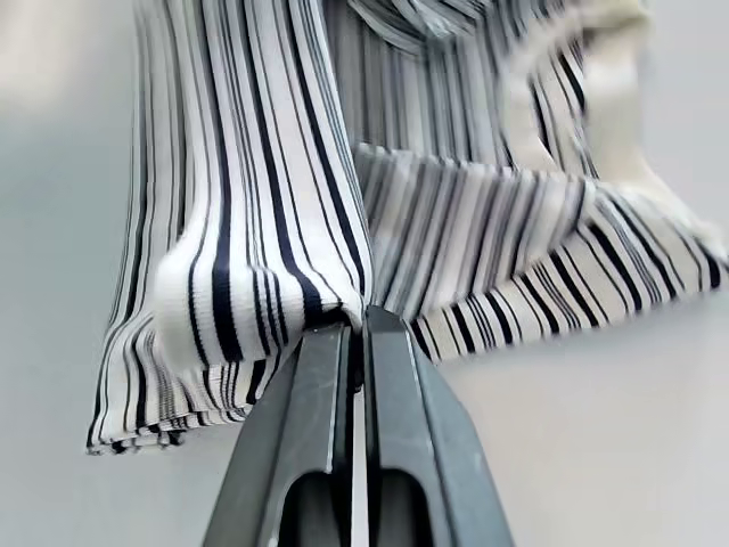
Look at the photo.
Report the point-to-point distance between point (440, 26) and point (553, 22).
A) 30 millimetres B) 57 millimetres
B
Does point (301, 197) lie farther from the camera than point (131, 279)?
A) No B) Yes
A
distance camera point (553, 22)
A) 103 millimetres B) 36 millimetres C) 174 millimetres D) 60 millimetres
C
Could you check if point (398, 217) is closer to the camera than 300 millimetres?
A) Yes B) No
A
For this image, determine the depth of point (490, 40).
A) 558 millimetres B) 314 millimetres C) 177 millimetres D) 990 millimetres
C
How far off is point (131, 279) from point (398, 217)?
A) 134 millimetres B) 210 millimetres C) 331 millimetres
A
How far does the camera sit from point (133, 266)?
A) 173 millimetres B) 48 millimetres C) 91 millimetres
A
